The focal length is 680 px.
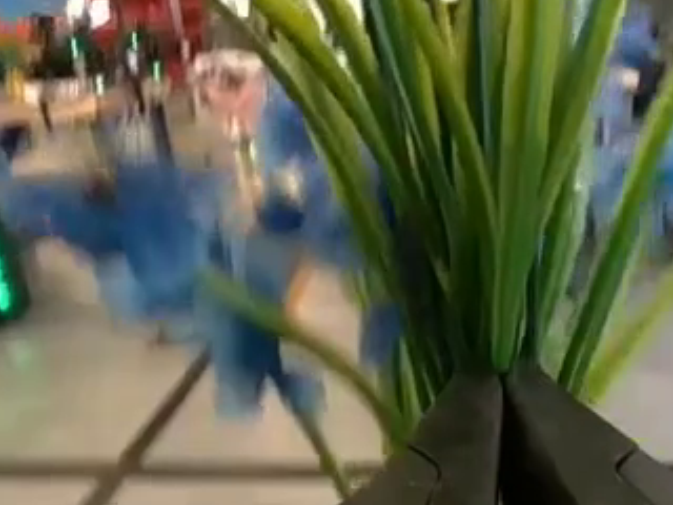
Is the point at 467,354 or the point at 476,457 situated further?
the point at 467,354

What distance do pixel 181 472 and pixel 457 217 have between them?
1.924 meters

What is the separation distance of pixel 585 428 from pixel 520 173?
0.046 m

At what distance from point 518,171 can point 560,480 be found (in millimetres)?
57

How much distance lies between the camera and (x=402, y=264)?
12.0cm

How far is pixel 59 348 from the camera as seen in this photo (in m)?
2.718

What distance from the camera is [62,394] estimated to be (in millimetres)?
2375

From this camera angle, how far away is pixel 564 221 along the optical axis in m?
0.116

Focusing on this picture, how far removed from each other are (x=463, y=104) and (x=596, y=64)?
23mm

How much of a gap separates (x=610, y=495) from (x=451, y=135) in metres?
0.067

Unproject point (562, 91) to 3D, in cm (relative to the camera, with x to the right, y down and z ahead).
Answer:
(3.8, -2.7, 11.0)

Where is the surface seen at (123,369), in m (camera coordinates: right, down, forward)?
(-0.740, 0.415, 2.497)

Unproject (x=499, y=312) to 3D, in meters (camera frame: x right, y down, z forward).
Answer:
(0.028, 0.010, 0.112)

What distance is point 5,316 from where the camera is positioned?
9.871ft

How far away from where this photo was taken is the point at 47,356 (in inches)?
104.31

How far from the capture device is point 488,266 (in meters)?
0.112

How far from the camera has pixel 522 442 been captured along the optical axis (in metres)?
0.079

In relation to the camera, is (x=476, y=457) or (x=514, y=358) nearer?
(x=476, y=457)

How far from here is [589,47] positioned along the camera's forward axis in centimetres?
10.8

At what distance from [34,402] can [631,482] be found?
2522 mm
